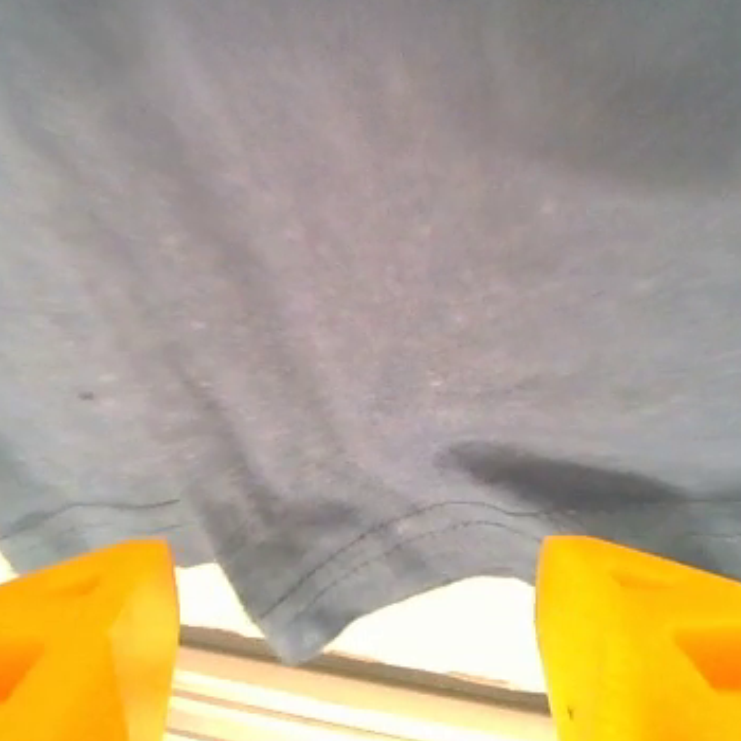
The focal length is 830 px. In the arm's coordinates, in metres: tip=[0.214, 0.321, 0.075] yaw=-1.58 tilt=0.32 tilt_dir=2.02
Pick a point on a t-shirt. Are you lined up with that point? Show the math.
T-shirt: at (308, 181)
Where the gripper would land: (462, 247)
Gap right in the picture ≈ -0.029 m
Gap up in the picture ≈ 0.009 m
Picture right, in the arm's axes = (cos(yaw), sin(yaw)) = (cos(-1.58), sin(-1.58)) = (-0.009, -1.000)
Picture up, in the arm's axes = (-sin(yaw), cos(yaw)) = (1.000, -0.009)
Move = gap right × picture right + gap up × picture up = -0.029 × (-0.009, -1.000) + 0.009 × (1.000, -0.009) = (0.009, 0.029) m
Target = tip + move = (0.214, 0.321) + (0.009, 0.029) = (0.223, 0.350) m
Length of the move = √(0.009² + 0.029²) = 0.030 m
Lined up (within 0.02 m)? 0.030 ≥ 0.02, so no
